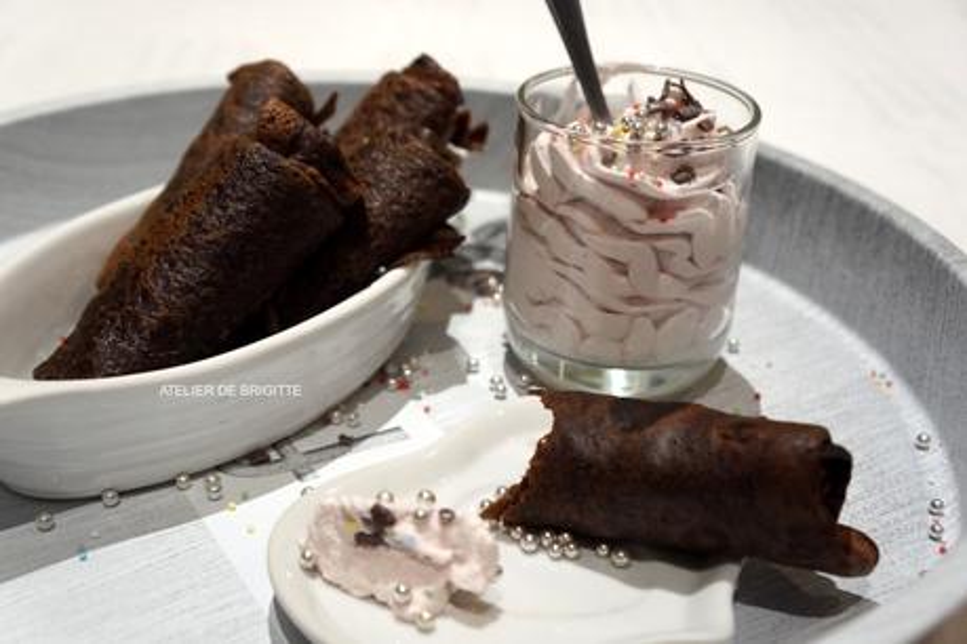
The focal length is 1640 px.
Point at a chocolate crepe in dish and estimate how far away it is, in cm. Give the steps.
Pixel: (689, 485)
Endpoints: (534, 459), (875, 544)
Apparent size = √((875 − 534)² + (544 − 459)²) = 351 px
Real size ≈ 8.2 cm
Distance from the camera = focal length × real size ÷ apparent size = 1640 × 8.2 ÷ 351 = 38.3 cm
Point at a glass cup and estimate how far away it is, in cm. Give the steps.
Pixel: (626, 228)
Endpoints: (601, 388), (656, 68)
Apparent size = √((656 − 601)² + (388 − 68)²) = 325 px
Real size ≈ 8.5 cm
Distance from the camera = focal length × real size ÷ apparent size = 1640 × 8.5 ÷ 325 = 42.9 cm
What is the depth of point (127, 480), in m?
0.414
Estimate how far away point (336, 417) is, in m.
0.449
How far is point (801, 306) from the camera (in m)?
0.507
